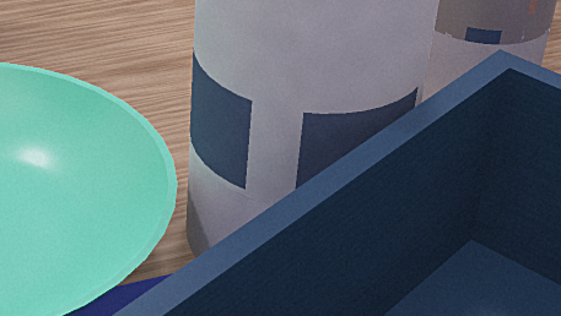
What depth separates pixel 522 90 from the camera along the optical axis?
382 mm

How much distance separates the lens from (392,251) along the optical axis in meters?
0.369

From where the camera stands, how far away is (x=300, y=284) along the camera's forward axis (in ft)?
1.068

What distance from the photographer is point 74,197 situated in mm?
418

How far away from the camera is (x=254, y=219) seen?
306mm

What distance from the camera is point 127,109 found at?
42.4 centimetres

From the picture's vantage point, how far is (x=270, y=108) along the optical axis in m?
0.350

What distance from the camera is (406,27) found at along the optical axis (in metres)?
0.343
